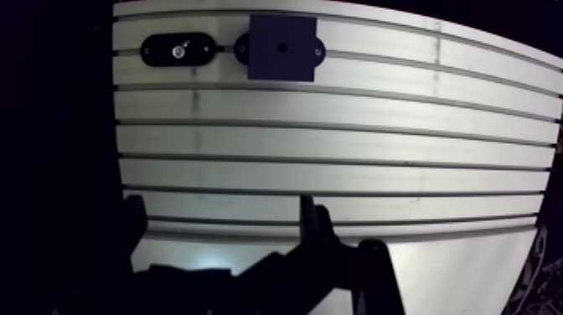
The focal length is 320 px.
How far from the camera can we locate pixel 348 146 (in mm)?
449

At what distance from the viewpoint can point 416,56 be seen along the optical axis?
1.348ft

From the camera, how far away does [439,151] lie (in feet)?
1.50

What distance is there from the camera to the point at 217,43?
39.7 cm

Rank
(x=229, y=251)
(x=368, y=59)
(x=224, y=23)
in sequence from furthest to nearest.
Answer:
1. (x=229, y=251)
2. (x=368, y=59)
3. (x=224, y=23)

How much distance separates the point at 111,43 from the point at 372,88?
37.4 cm

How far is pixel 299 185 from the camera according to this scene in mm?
465

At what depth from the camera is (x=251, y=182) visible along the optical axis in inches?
18.07

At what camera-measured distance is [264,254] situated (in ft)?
1.60

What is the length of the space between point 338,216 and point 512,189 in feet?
1.15

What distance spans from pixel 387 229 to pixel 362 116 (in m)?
0.19

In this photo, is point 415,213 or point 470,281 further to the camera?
point 470,281

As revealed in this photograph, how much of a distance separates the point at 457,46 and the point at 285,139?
0.989 feet

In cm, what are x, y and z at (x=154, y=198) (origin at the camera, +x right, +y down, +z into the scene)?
(-18.8, 5.0, 46.2)

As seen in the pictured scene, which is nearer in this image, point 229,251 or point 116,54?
point 116,54

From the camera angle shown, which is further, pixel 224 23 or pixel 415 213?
pixel 415 213

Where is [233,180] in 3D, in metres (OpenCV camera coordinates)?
(-0.064, 0.020, 0.457)

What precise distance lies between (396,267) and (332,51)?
0.37 metres

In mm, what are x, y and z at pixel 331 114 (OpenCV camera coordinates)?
(73, -71, 433)

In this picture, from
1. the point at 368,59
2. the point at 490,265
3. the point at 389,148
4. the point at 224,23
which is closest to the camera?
the point at 224,23

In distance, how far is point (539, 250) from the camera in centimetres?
51.5

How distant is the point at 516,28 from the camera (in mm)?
396

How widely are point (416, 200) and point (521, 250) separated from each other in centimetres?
32.0
